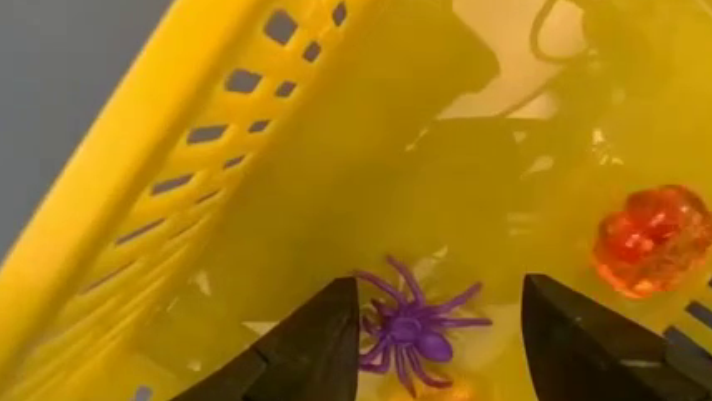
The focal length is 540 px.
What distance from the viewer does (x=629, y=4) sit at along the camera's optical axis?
101 millimetres

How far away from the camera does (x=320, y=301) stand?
9.1 centimetres

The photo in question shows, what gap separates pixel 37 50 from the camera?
0.310 ft

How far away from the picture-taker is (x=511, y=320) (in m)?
0.11

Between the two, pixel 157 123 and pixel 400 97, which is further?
pixel 400 97

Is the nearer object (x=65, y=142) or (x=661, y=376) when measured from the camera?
(x=661, y=376)

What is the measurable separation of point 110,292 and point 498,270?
73mm

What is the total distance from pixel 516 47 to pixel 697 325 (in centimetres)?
6.8

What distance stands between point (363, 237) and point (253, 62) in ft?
0.16

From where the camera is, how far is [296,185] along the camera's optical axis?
0.347ft

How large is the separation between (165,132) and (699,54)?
102 mm

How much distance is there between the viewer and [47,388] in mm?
82

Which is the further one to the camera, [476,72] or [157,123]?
[476,72]

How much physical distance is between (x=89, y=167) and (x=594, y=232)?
0.10m

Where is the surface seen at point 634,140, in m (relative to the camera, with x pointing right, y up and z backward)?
(0.057, 0.012, -0.107)

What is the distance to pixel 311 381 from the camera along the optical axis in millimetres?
68

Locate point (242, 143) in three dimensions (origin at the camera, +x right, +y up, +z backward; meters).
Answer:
(-0.019, 0.009, -0.091)

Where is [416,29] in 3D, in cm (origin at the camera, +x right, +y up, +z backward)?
(1.1, 3.2, -10.0)

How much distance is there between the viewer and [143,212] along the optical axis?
0.227 feet

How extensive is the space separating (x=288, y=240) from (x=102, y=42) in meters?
0.05

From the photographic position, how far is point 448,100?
0.339 feet
